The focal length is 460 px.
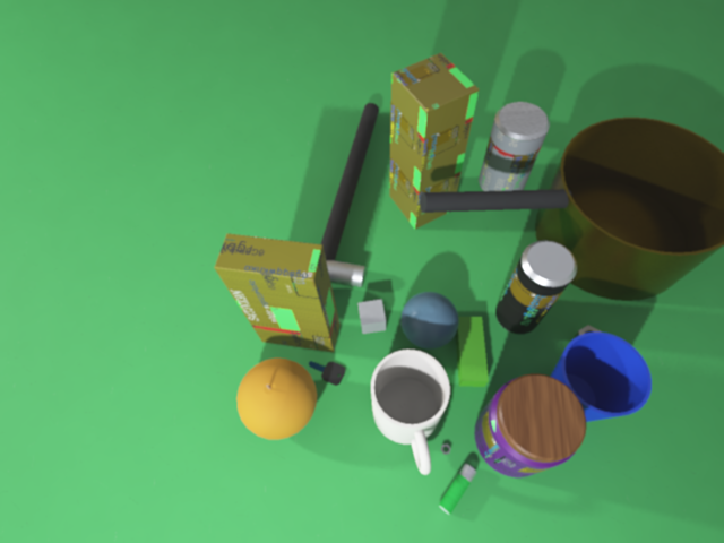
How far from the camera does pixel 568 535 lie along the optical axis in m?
0.457

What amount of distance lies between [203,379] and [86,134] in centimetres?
48.9

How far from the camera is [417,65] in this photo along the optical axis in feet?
1.620

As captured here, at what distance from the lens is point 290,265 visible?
40.5 cm

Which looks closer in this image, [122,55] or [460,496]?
[460,496]

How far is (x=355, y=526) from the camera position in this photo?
468 millimetres

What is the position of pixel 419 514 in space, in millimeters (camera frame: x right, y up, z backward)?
(58, -248, -471)

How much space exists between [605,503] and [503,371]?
16.1 centimetres

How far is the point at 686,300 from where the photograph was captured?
22.57 inches

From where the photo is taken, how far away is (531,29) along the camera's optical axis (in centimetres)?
84.3

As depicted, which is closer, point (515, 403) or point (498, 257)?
point (515, 403)

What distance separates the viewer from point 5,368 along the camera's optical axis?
1.860ft

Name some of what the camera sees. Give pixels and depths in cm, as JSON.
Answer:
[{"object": "ball", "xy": [429, 320], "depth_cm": 50.6}, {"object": "key", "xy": [329, 371], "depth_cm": 54.5}, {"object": "pot", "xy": [628, 199], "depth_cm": 64.6}, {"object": "jar", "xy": [529, 425], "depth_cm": 39.8}]

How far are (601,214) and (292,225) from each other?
0.428 m

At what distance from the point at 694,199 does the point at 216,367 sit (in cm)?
63.4

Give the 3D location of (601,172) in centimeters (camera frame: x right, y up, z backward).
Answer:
(33.8, 14.0, -65.2)

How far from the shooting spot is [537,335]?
55.9cm

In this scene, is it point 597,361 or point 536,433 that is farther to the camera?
point 597,361
